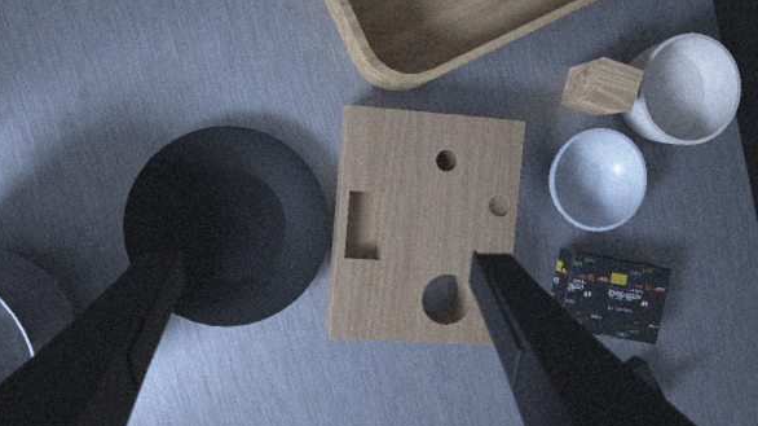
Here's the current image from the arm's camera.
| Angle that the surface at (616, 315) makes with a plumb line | 90° |
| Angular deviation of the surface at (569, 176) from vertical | 90° |
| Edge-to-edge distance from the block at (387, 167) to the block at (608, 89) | 0.050 m |
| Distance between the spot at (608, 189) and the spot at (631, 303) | 0.100 m |
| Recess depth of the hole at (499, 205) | 0.004 m |
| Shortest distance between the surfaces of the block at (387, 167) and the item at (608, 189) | 0.029 m |
